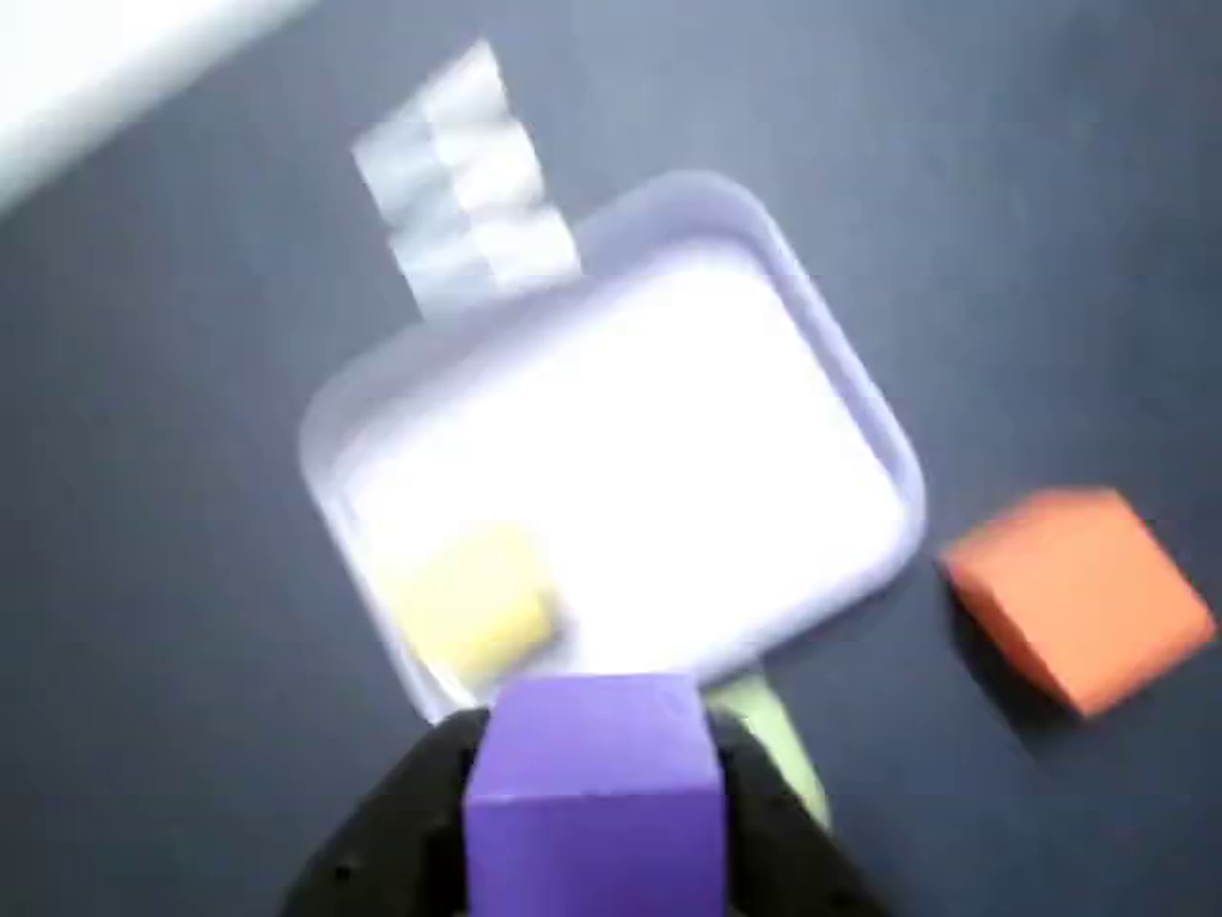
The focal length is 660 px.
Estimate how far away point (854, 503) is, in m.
0.16
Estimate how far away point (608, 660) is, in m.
0.17
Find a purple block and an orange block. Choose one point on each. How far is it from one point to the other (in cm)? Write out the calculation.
Purple block: pixel (596, 784), depth ≈ 8.1 cm
Orange block: pixel (1079, 595), depth ≈ 12.9 cm
Gap across the image ≈ 9.4 cm
Depth gap = 12.9 − 8.1 = 4.8 cm
Total distance = √(gap across the image² + depth gap²) = √(9.4² + 4.8²) = 10.6 cm
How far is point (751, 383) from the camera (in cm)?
16.4
